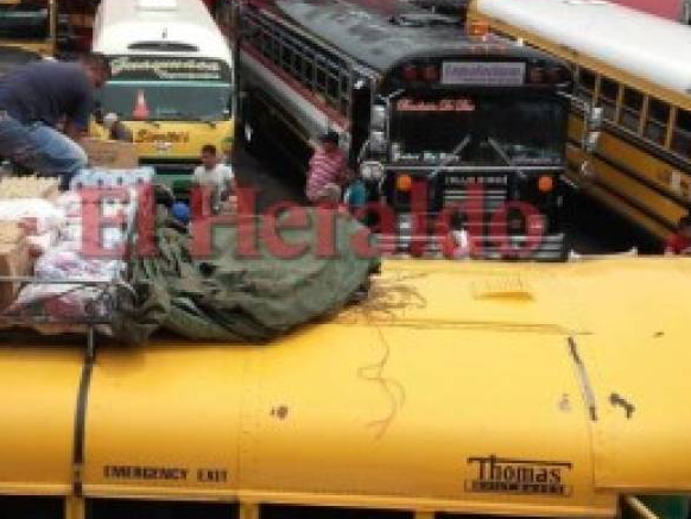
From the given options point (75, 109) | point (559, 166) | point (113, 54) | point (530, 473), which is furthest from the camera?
point (113, 54)

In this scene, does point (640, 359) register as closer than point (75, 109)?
Yes

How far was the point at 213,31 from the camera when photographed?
1840cm

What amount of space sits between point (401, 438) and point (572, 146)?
12.5m

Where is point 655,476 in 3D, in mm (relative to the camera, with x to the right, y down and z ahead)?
(1190, 832, 5141)

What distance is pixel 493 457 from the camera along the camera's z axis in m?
5.14

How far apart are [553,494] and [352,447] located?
2.61ft

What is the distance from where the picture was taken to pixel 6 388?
5.26 meters

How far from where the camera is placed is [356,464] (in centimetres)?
513

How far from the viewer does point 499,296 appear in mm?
6084

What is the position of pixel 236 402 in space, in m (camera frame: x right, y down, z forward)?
(-0.43, 0.56, 5.24)

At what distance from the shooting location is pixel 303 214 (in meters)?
6.69

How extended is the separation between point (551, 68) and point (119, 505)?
9258 millimetres

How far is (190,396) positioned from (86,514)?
62 cm

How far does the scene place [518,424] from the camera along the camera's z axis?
5195 mm

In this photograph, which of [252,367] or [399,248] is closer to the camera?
[252,367]

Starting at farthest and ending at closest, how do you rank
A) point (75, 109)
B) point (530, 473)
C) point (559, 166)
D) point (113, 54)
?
1. point (113, 54)
2. point (559, 166)
3. point (75, 109)
4. point (530, 473)

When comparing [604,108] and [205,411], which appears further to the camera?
[604,108]

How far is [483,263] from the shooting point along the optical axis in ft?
22.3

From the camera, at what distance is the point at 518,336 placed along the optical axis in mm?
5683

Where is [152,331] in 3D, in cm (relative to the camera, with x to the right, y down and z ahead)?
(-79, 30, 541)

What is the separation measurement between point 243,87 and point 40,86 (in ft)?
38.6

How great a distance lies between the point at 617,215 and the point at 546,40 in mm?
2971
